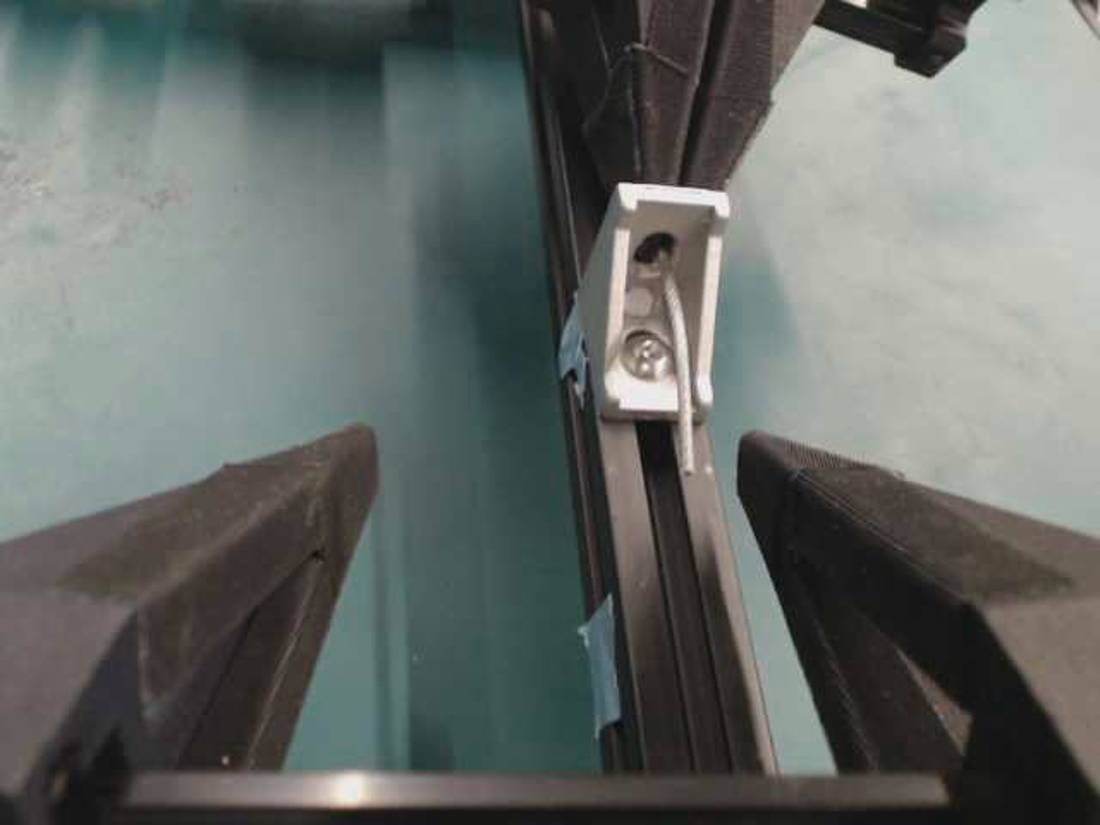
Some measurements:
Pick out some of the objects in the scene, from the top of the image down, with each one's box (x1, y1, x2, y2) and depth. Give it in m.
1. white metal bracket: [578, 184, 730, 421]; 0.184 m
2. blue tape piece: [559, 296, 588, 406]; 0.199 m
3. silver screw: [622, 330, 672, 382]; 0.188 m
4. blue tape piece: [578, 595, 620, 739]; 0.171 m

